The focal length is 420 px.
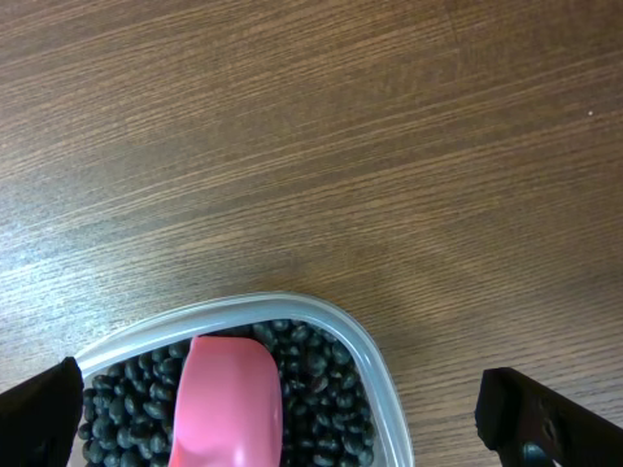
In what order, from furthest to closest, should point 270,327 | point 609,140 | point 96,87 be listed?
point 96,87 > point 609,140 > point 270,327

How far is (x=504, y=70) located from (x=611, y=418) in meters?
0.194

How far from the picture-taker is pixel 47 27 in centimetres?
25.5

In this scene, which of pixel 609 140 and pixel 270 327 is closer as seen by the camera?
pixel 270 327

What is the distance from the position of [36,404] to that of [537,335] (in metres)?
0.236

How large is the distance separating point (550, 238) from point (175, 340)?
19.9cm

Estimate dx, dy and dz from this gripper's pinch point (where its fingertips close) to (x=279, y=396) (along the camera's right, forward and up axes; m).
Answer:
(-0.009, 0.098, -0.040)

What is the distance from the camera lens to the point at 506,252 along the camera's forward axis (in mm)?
234

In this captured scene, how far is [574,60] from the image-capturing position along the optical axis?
0.754ft

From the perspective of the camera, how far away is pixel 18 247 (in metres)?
0.258

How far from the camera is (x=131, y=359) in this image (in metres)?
0.198

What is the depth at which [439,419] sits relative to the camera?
238 millimetres

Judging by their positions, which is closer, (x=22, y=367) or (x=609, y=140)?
(x=609, y=140)

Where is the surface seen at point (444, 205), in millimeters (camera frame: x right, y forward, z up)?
(73, 236, 15)

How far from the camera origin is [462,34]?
0.235 m

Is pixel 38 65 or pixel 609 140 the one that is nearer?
pixel 609 140

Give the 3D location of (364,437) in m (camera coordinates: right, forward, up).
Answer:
(0.025, 0.200, -0.096)

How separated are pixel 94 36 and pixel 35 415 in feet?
0.824

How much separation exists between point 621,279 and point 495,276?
6.3 cm

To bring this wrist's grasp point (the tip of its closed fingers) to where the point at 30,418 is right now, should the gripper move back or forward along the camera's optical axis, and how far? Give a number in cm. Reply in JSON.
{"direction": "back", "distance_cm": 2.2}

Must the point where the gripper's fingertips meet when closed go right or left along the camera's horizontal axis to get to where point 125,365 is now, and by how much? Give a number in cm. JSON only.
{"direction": "left", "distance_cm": 8.5}

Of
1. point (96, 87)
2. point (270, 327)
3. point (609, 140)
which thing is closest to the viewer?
point (270, 327)

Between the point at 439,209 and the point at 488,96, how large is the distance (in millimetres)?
67

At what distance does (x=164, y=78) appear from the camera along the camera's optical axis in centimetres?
24.9

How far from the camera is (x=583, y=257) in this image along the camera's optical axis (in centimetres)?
23.1

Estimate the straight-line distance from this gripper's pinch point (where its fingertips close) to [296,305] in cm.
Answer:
7.8

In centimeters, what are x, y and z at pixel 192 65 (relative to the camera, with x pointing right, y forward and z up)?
(-7.1, 24.7, 10.1)
